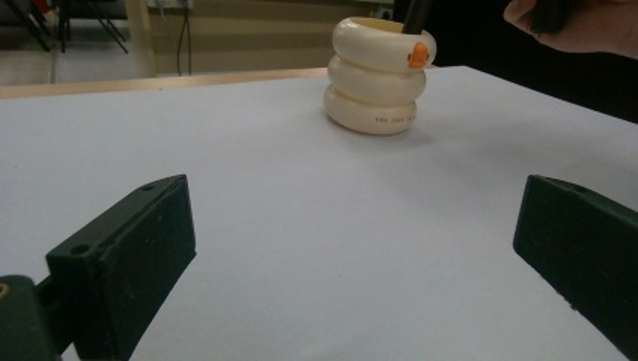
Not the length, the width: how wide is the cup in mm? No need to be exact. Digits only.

98

